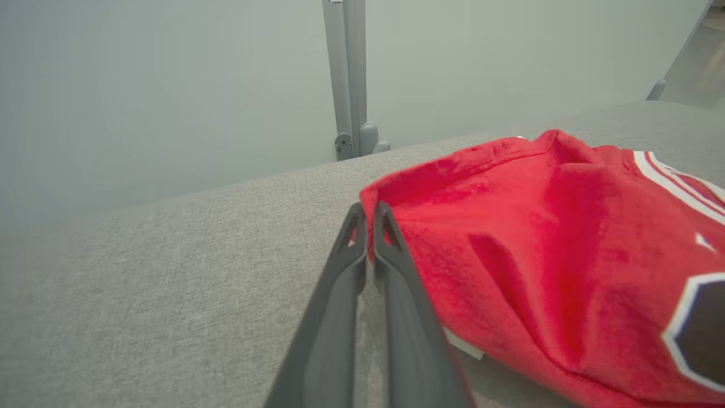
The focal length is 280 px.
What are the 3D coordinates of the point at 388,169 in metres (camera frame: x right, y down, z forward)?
(0.026, -0.026, 0.267)

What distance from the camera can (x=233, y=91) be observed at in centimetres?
45.8

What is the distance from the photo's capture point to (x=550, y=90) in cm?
68.0

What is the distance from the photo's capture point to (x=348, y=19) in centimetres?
45.2

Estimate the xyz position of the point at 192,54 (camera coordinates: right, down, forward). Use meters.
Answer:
(-0.254, -0.214, 0.407)

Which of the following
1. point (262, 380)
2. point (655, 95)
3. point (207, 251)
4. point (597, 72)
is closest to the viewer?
point (262, 380)

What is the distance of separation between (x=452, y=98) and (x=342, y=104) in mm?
254

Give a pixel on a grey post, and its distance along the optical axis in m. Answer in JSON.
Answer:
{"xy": [348, 73], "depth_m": 0.509}

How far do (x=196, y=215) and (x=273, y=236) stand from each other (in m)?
0.074

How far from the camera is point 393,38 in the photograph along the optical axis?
1.610 feet

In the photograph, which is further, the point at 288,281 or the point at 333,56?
the point at 333,56

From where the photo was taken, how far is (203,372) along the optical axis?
0.425 ft

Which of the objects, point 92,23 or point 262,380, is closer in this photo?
point 262,380

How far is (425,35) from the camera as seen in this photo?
506mm

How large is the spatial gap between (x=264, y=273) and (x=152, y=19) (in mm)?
421

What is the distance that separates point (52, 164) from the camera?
0.435m

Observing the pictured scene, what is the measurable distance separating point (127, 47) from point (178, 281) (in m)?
0.401

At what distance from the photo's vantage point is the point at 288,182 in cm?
25.6
